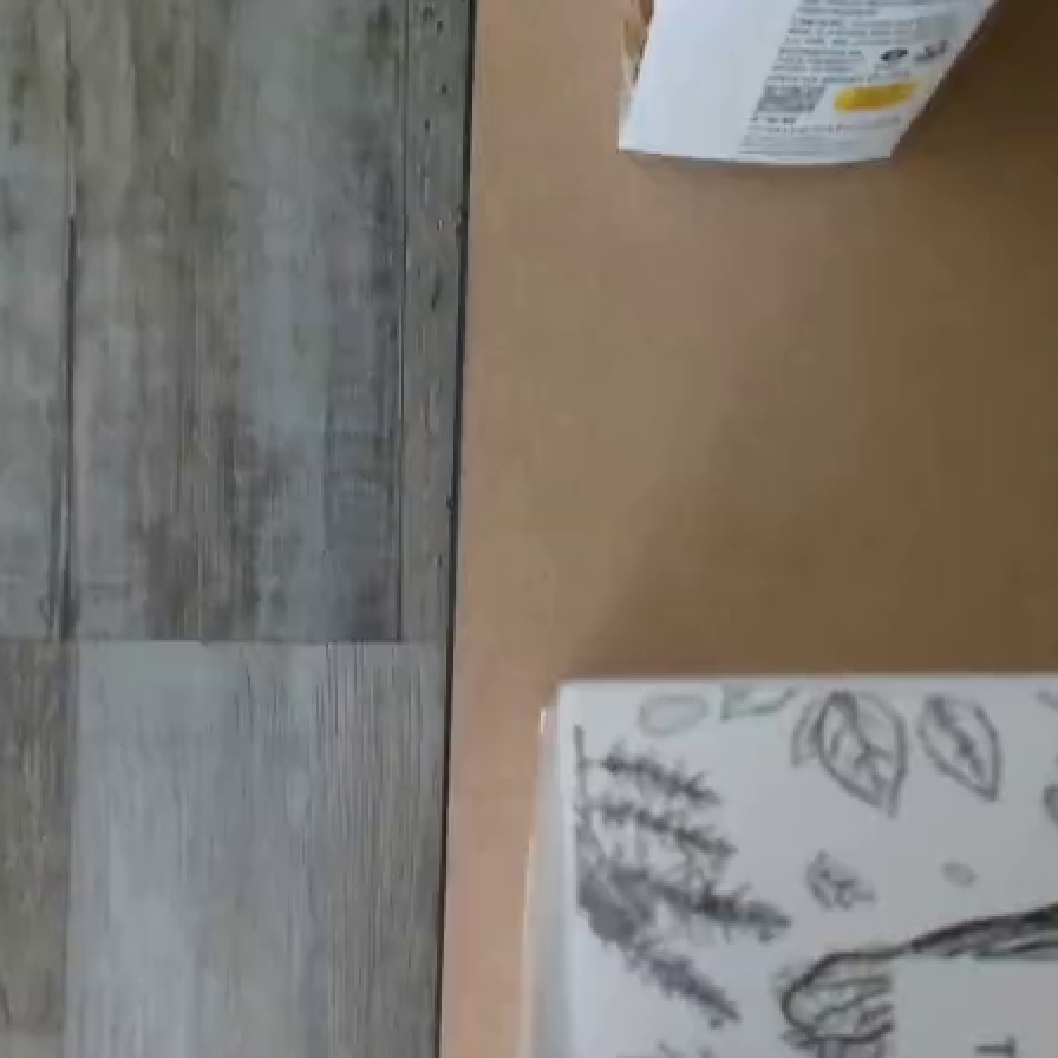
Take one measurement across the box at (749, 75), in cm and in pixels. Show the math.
Real size ≈ 5.9 cm
Endpoints: (624, 75), (945, 75)
Size in pixels = 945 − 624 = 321 px
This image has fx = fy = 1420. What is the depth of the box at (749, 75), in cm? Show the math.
Depth = focal length × real size ÷ size in pixels = 1420 × 5.9 ÷ 321 = 26.1 cm
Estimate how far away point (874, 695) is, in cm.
11.2
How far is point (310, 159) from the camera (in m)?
0.381
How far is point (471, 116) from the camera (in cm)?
30.9
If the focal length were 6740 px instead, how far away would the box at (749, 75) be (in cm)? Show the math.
Depth = focal length × real size ÷ size in pixels = 6740 × 5.9 ÷ 321 = 123.9 cm
